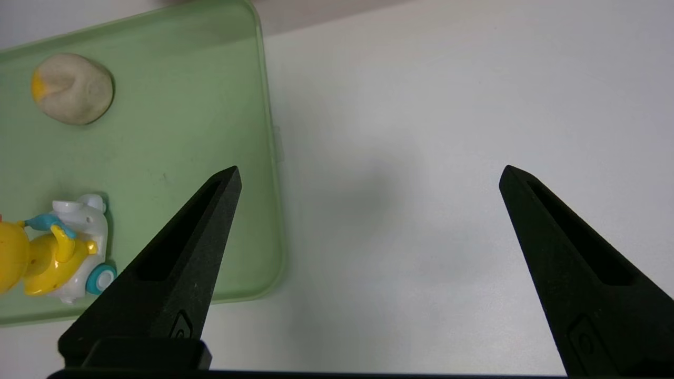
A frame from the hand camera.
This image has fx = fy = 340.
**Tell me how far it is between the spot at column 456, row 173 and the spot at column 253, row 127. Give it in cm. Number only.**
17.4

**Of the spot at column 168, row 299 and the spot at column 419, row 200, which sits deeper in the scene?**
spot at column 419, row 200

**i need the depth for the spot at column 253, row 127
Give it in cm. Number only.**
29.8

